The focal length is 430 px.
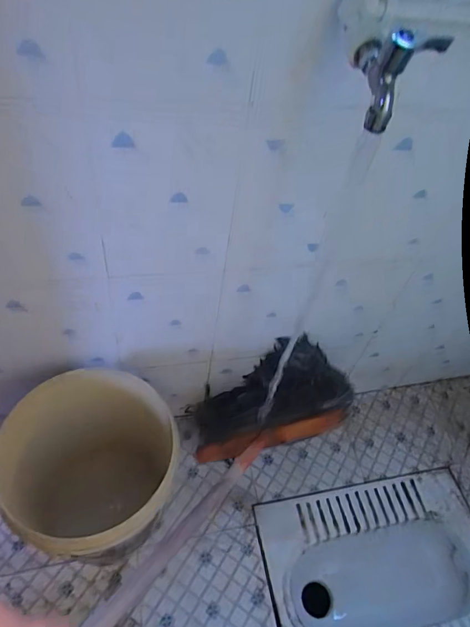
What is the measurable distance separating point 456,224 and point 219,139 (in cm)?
52.7

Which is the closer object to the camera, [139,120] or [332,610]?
[139,120]

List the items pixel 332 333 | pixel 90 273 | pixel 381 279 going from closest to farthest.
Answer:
pixel 90 273, pixel 381 279, pixel 332 333

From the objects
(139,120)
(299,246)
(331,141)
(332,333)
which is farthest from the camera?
(332,333)

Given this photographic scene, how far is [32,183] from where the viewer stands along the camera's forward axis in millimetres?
601

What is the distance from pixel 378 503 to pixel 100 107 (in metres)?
1.21

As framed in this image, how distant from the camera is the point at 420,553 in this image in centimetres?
124.6

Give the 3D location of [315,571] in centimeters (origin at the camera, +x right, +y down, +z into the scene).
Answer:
(22.9, 73.2, 123.5)

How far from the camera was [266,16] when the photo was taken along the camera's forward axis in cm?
67.4

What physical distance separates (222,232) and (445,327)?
2.644ft

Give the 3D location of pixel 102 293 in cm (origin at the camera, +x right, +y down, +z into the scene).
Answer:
(-23.8, -3.5, 77.8)

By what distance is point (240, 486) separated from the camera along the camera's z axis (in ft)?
3.82

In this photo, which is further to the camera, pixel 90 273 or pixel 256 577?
pixel 256 577

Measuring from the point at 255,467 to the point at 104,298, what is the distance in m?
0.68

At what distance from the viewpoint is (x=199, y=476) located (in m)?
1.15

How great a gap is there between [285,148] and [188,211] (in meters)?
0.18

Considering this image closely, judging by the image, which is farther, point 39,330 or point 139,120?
point 39,330

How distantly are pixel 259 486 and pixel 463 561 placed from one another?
623mm

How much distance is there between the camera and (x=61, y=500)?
3.652 ft

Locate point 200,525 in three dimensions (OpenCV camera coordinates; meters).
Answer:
(-0.086, 0.531, 1.091)

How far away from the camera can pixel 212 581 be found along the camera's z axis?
101.9cm

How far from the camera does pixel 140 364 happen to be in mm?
1005

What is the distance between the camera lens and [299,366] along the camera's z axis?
3.442ft
